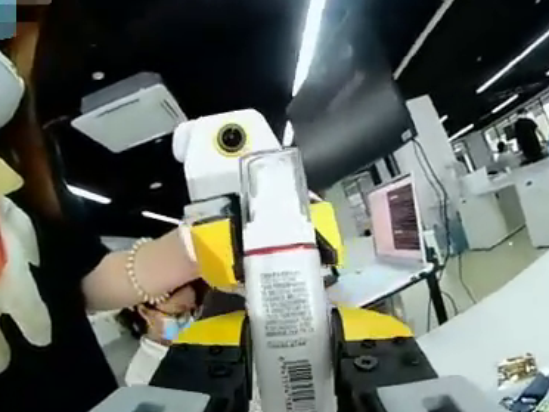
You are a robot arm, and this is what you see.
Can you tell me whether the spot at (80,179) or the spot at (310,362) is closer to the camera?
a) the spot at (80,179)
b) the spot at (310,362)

b

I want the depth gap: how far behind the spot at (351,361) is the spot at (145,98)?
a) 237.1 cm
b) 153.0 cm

a

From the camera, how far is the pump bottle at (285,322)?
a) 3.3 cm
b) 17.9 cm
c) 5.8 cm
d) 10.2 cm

d

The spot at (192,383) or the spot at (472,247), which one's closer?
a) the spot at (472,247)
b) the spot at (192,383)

b

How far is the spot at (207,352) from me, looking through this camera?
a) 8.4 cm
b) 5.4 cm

a

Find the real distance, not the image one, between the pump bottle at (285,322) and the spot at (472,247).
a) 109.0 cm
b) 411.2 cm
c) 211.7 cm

b

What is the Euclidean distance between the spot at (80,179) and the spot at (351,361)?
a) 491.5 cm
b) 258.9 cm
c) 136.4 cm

a

